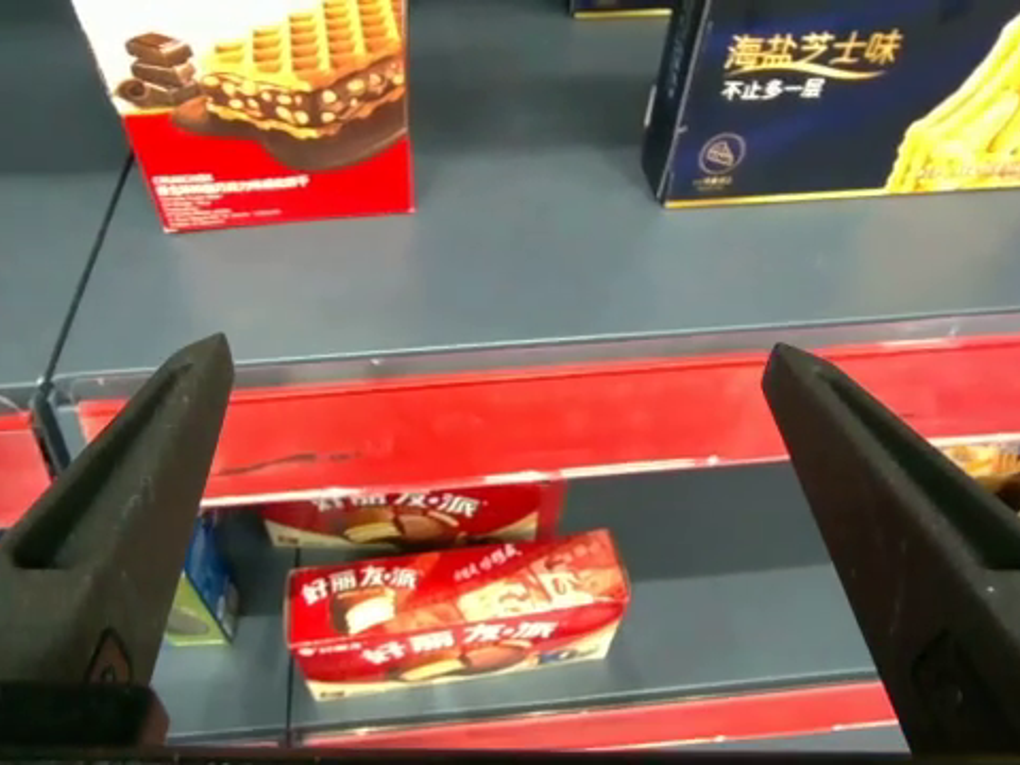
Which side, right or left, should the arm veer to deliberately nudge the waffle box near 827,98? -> Right
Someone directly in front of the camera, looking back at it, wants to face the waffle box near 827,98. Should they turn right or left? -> Left
